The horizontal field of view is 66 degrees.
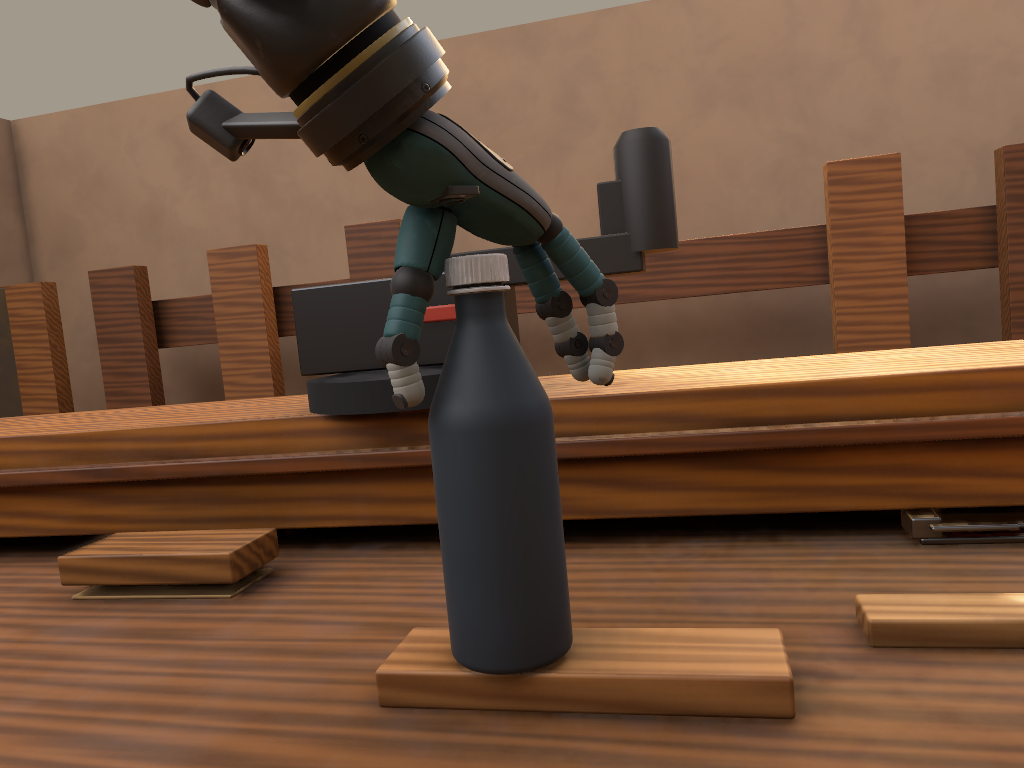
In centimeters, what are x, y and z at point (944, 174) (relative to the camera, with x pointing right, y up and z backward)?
(95.6, 46.3, -173.6)

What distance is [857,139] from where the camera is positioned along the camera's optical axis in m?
1.77

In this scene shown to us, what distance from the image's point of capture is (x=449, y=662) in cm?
35.5

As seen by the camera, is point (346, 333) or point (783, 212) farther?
point (783, 212)

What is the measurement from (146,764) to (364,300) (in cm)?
36.2

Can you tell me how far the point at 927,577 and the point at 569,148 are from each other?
64.01 inches

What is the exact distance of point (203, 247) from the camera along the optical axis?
7.155 ft

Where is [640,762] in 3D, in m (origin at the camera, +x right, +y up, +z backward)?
(0.048, -0.142, -0.295)

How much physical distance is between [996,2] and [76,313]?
2.47 meters

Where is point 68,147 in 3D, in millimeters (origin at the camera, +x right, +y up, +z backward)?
(-1270, 677, -2248)

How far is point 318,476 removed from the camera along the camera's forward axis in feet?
2.01

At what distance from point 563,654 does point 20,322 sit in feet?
6.75

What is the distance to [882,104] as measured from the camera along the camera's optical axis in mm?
1750

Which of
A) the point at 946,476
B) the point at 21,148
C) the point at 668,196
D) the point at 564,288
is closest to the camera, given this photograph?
the point at 946,476

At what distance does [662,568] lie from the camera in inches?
19.96

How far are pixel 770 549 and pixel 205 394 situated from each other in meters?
2.00

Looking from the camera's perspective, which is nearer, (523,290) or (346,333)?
(346,333)

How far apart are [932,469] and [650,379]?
0.689 feet

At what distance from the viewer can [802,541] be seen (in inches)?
21.03

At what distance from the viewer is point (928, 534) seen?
0.50 metres

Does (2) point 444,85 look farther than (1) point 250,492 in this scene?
No

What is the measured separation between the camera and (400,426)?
0.59 m

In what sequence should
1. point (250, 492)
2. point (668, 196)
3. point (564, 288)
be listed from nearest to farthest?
1. point (668, 196)
2. point (250, 492)
3. point (564, 288)
